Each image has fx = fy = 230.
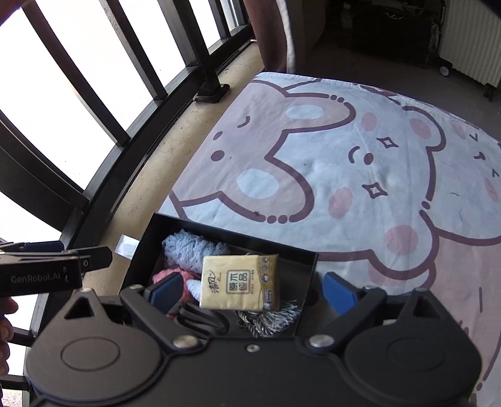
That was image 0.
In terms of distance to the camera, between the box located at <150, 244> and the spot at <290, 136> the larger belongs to the spot at <290, 136>.
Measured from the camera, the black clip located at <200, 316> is 9 in away.
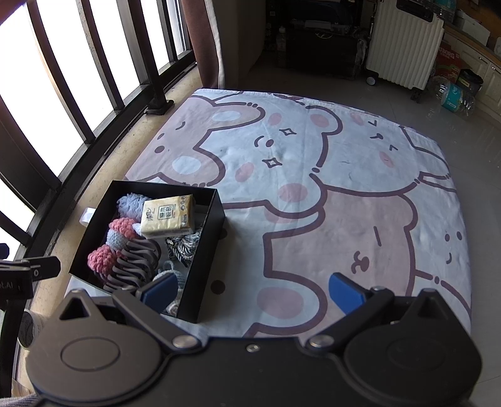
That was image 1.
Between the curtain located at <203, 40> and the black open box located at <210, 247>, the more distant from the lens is the curtain.
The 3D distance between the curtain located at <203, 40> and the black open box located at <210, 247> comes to 22 in.
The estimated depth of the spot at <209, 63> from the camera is 22 in.
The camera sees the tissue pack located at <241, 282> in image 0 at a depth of 8 in.
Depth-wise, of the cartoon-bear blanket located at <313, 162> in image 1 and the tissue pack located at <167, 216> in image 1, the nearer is the tissue pack.
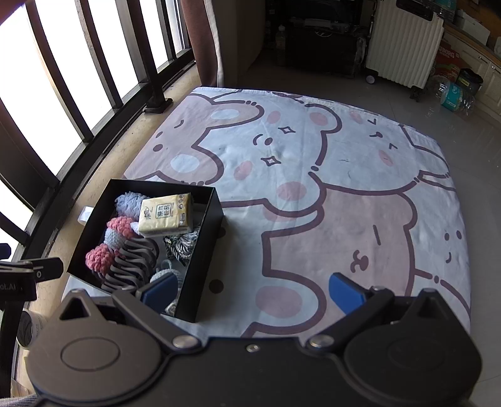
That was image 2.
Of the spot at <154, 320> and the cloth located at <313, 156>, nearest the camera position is the spot at <154, 320>.
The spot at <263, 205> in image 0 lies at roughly 12 in from the camera.
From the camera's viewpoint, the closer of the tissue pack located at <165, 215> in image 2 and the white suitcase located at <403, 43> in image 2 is the tissue pack.
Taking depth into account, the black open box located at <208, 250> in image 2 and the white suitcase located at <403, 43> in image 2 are 48 in apart.
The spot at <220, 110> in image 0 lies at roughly 20 in from the camera.
